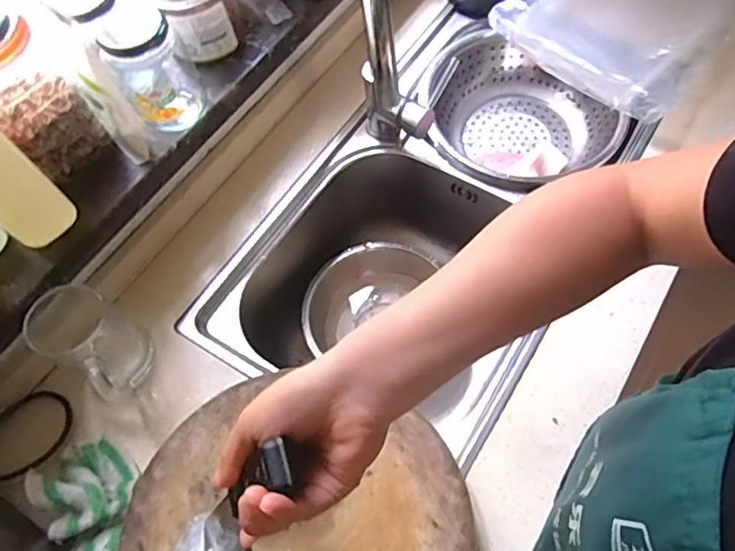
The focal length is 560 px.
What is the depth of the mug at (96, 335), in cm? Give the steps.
Edge pixels: (34, 302), (148, 377)
Real span ~ 14.9 cm
Span in the image = sqrt((148 - 34)**2 + (377 - 302)**2) = 136 px
Depth = focal length * real span / span in the image = 560 * 14.9 / 136 = 61.4 cm
